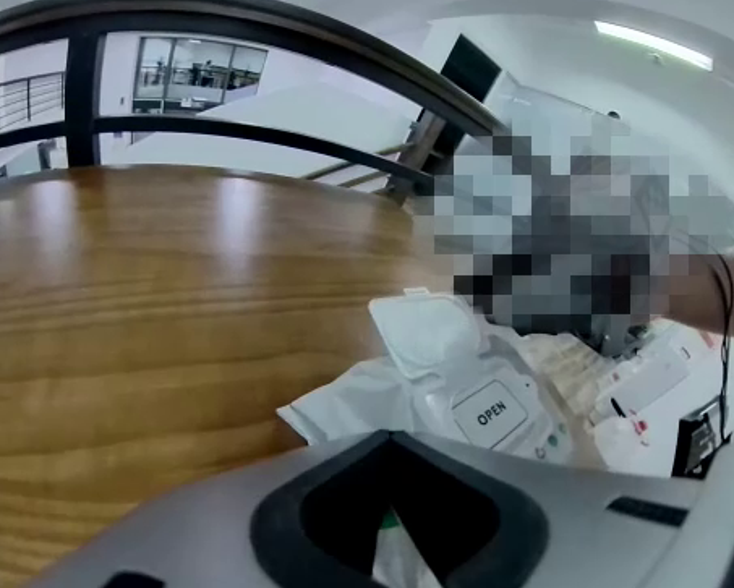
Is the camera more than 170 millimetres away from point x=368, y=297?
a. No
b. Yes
b.
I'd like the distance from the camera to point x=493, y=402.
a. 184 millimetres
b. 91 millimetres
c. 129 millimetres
c.
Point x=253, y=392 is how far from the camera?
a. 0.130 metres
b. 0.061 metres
a.
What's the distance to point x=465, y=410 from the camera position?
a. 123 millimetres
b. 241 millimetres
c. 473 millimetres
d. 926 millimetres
a.
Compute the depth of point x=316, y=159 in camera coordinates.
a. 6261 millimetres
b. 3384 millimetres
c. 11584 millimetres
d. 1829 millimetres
d.
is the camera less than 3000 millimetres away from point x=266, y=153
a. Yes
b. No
a.
